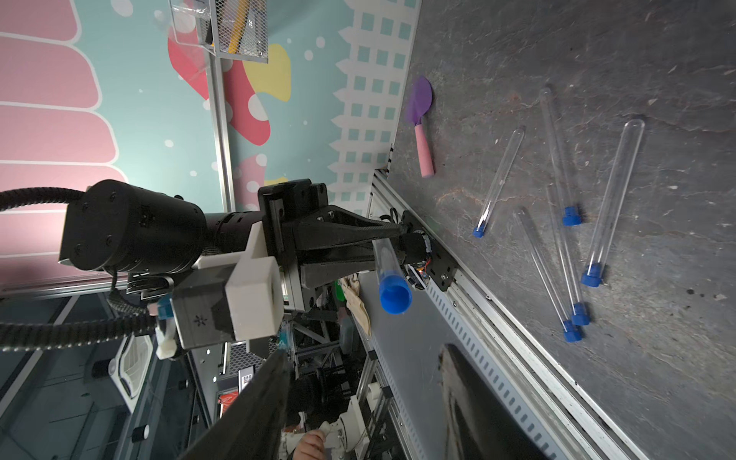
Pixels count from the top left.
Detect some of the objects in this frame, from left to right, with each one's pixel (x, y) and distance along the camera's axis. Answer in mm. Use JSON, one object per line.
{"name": "white wire mesh basket", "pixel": [236, 29], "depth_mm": 413}
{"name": "purple and pink spoon", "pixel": [420, 101], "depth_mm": 540}

